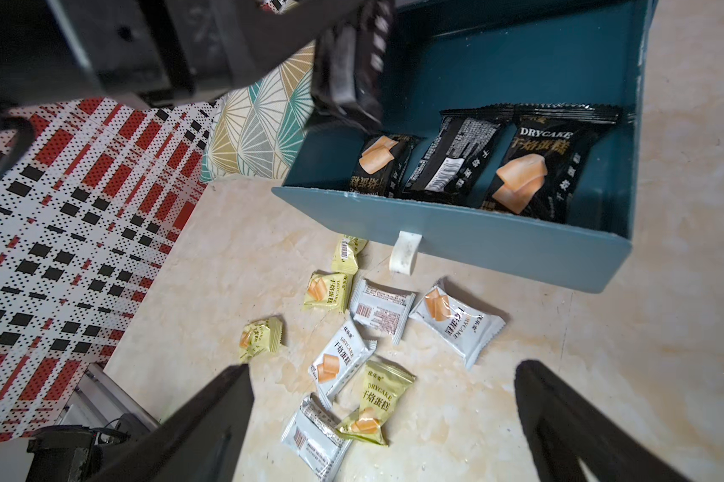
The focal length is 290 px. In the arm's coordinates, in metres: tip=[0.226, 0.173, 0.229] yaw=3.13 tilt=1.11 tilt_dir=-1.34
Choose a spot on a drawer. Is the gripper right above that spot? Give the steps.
Drawer: at (499, 242)
Where the gripper would land: (486, 415)
Gap right in the picture ≈ 0.046 m
Gap up in the picture ≈ 0.055 m
Picture right, in the arm's axes = (cos(yaw), sin(yaw)) = (cos(3.13), sin(3.13)) = (-1.000, 0.012)
Picture up, in the arm's axes = (-sin(yaw), cos(yaw)) = (-0.012, -1.000)
Move = gap right × picture right + gap up × picture up = 0.046 × (-1.000, 0.012) + 0.055 × (-0.012, -1.000) = (-0.047, -0.054) m
Target = tip + move = (0.226, 0.173) + (-0.047, -0.054) = (0.179, 0.119) m
Distance to move = √((-0.047)² + (-0.054)²) = 0.072 m
Lined up (within 0.02 m)? 0.072 ≥ 0.02, so no
